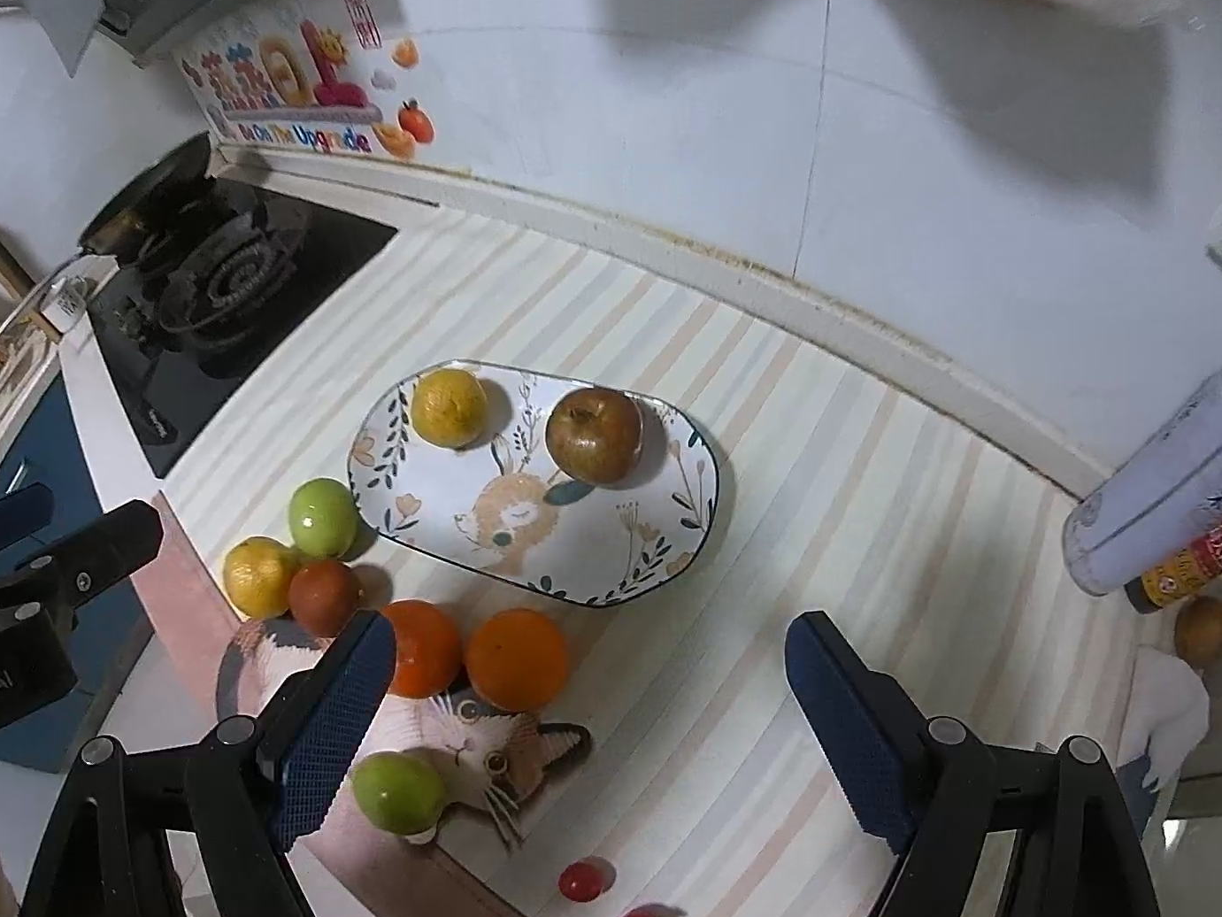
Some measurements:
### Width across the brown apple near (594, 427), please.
6.0 centimeters

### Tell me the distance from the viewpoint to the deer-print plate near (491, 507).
38.4 centimeters

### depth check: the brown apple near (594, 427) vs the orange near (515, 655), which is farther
The brown apple

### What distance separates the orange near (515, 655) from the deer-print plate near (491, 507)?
12.2 centimeters

